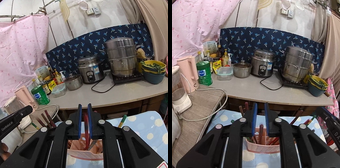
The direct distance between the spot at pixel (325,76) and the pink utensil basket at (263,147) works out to 1.176m.
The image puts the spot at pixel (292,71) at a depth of 0.634m.
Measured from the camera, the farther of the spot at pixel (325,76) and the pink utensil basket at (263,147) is the spot at pixel (325,76).
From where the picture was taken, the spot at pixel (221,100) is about 0.529m away.
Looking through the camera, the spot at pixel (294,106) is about 0.685m away.
